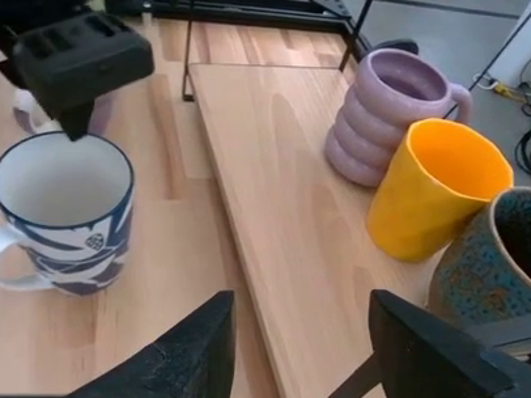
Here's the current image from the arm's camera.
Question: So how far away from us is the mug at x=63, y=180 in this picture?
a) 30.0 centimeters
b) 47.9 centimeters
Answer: a) 30.0 centimeters

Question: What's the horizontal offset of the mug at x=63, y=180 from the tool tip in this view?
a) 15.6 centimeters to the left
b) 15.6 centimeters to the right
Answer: a) 15.6 centimeters to the left

